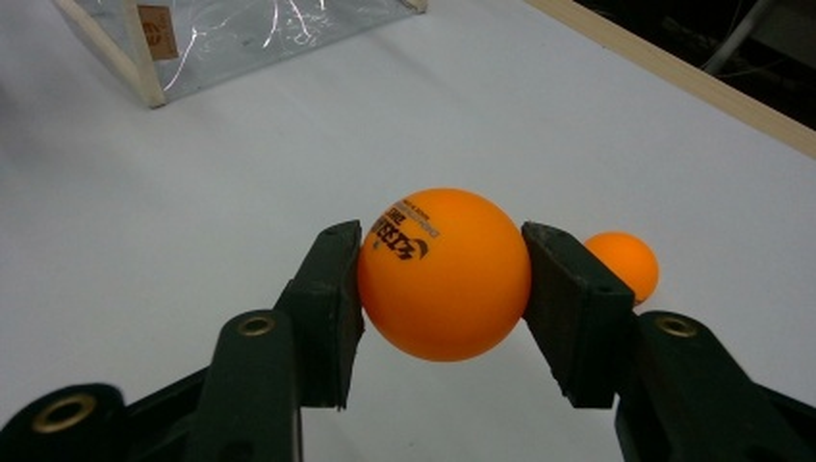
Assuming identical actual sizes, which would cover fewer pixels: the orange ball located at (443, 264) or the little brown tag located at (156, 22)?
The little brown tag.

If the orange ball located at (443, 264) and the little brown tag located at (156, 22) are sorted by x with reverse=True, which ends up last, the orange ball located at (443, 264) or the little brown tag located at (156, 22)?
The little brown tag.

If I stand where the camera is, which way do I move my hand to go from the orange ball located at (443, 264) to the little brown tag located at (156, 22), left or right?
Left.

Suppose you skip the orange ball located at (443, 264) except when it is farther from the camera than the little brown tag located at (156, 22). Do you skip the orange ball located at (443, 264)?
Yes.

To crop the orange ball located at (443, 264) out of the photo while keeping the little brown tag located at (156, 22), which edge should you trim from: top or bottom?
Bottom.

